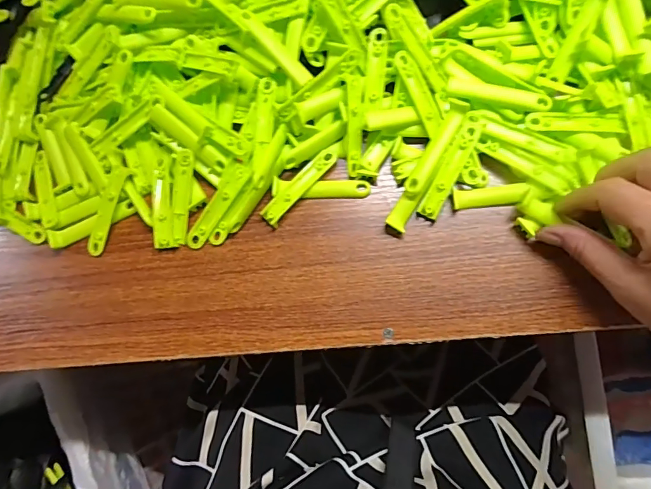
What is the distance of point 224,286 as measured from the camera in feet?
1.10

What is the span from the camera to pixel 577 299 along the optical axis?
0.30 meters

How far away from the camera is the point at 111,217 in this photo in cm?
34.9

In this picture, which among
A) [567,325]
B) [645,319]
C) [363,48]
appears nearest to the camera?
[645,319]

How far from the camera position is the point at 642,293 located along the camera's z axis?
0.822 ft

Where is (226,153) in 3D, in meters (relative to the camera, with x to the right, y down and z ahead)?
(-0.079, -0.073, 0.341)

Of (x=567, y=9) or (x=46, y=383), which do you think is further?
(x=46, y=383)

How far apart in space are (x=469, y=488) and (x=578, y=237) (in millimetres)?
247

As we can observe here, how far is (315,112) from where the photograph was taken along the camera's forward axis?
0.33 metres

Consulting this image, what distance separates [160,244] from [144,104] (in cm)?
11.7

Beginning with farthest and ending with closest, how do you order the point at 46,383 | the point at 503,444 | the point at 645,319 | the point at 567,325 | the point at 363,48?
the point at 46,383 > the point at 503,444 > the point at 363,48 > the point at 567,325 > the point at 645,319

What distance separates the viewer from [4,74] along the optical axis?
38.4 centimetres

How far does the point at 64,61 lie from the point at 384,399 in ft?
1.48

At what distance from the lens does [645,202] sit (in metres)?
0.24

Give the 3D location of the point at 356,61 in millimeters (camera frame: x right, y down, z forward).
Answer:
(24, -142, 331)

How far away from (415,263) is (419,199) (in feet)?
0.16

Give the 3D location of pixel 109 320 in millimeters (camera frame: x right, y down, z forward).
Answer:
(-172, 60, 339)

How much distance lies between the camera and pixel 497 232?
32.1 cm

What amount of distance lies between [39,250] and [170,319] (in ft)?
0.44

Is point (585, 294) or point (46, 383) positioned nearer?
point (585, 294)

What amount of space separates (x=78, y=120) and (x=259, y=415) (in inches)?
12.54

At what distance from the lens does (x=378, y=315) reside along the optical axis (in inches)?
12.54
